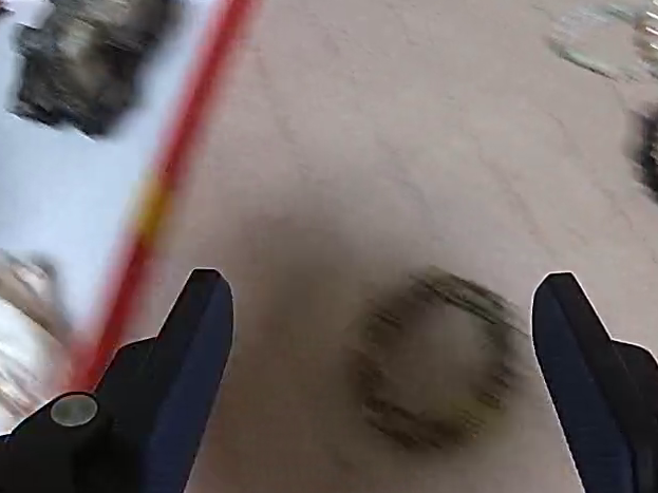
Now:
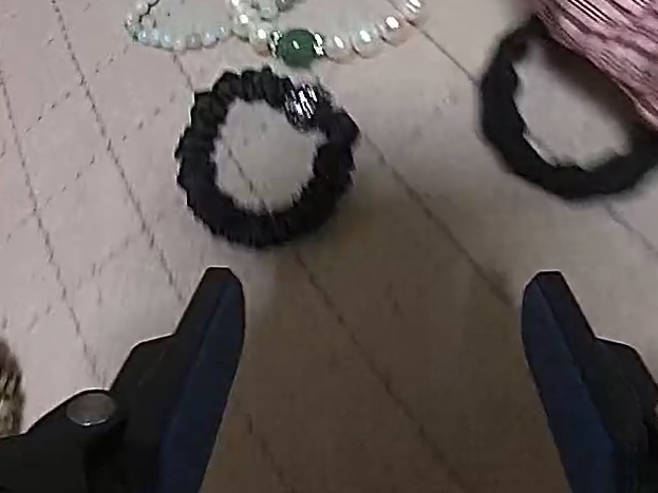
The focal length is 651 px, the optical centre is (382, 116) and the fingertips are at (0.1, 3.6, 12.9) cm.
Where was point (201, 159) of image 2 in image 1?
[657, 165]
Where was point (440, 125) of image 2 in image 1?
out of view
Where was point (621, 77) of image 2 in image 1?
out of view
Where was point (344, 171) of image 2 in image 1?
out of view
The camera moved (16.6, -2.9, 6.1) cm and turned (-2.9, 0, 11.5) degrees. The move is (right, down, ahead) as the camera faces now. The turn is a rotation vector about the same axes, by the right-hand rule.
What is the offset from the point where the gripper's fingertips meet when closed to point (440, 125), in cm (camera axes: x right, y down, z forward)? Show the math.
Same point in image 1: out of view, so can't triangulate
Depth ≈ 17.6 cm
Right of the camera = (x - centre x) · depth / focal length = (440 - 382) · 17.6 / 651 = 1.6 cm
Down from the camera = (y - centre y) · depth / focal length = (125 - 116) · 17.6 / 651 = 0.2 cm
From the fingertips = (right, down, depth) - fingertips = (1.6, 0.2, 17.6) - (0.1, 3.6, 12.9) = (1.5, -3.4, 4.7) cm
Between the fingers? no
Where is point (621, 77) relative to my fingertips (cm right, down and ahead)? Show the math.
Same point in image 1: out of view, so can't triangulate
Depth ≈ 14.4 cm
Right of the camera ≈ 5.6 cm
Down from the camera ≈ -0.9 cm
From the fingertips = (right, down, depth) - fingertips = (5.6, -0.9, 14.4) - (0.1, 3.6, 12.9) = (5.5, -4.5, 1.5) cm
Between the fingers? no
